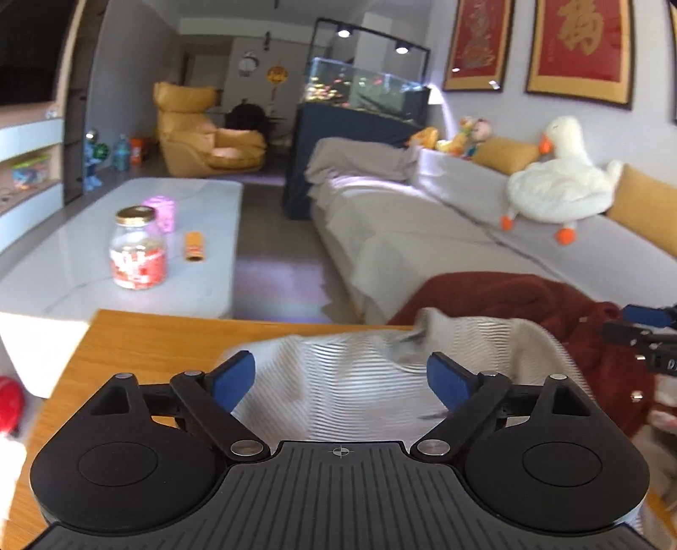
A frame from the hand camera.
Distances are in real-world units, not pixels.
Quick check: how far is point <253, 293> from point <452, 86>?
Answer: Around 199 centimetres, point to point.
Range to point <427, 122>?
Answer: 227 centimetres.
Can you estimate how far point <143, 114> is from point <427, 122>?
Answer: The distance is about 379 centimetres.
